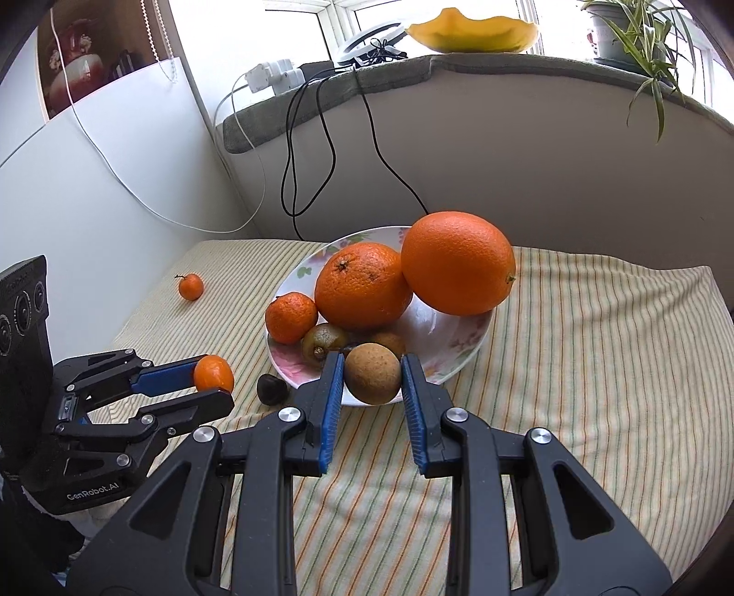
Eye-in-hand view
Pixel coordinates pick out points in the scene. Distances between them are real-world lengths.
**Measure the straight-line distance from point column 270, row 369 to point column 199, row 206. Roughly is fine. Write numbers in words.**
four hundred forty-two millimetres

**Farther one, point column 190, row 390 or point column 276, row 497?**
point column 190, row 390

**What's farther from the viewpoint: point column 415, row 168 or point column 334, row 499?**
point column 415, row 168

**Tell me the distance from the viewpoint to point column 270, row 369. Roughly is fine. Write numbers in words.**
two hundred twenty-six millimetres

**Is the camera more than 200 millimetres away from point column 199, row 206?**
yes

